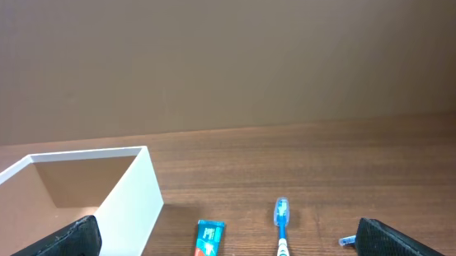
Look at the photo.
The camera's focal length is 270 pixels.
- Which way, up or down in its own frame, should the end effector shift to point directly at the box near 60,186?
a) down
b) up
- a
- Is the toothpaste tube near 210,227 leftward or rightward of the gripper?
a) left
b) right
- a
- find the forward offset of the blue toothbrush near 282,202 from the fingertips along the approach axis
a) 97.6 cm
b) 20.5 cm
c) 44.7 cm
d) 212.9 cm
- b
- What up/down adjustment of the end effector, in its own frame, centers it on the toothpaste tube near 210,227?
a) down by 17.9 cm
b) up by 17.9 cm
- a
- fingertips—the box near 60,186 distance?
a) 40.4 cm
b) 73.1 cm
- a
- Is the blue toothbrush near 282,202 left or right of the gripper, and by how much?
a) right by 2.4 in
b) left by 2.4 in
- a
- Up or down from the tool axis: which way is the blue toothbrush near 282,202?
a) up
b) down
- b
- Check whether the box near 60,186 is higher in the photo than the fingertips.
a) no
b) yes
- b
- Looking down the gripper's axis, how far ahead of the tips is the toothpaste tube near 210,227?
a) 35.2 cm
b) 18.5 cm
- b
